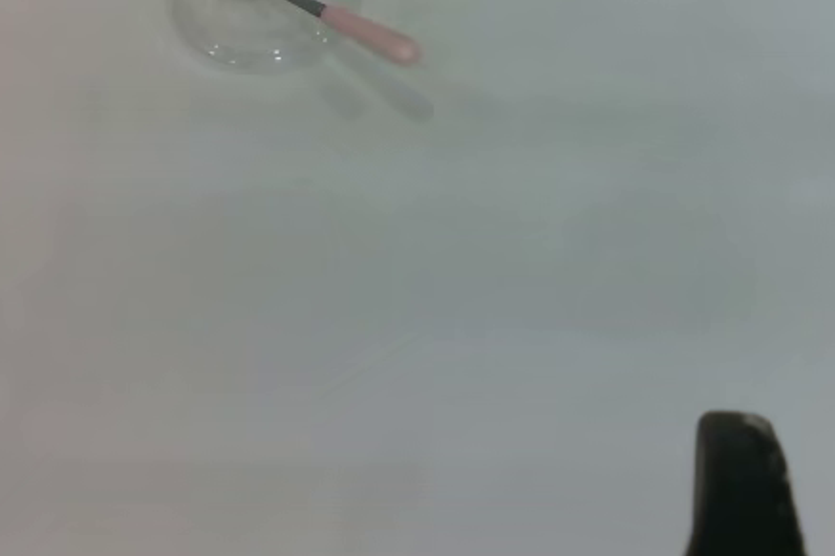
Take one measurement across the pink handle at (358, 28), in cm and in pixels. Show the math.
Real span ~ 5.1 cm
Edges: (322, 10), (416, 57)
Span in the image = sqrt((416 - 322)**2 + (57 - 10)**2) = 105 px
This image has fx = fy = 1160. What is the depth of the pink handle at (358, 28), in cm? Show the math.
Distance = focal length * real span / span in the image = 1160 * 5.1 / 105 = 56.3 cm
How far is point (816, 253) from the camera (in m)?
0.499
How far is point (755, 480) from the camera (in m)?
0.107
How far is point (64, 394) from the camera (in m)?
0.456
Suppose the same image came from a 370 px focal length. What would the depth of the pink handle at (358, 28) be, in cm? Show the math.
Distance = focal length * real span / span in the image = 370 * 5.1 / 105 = 18.0 cm
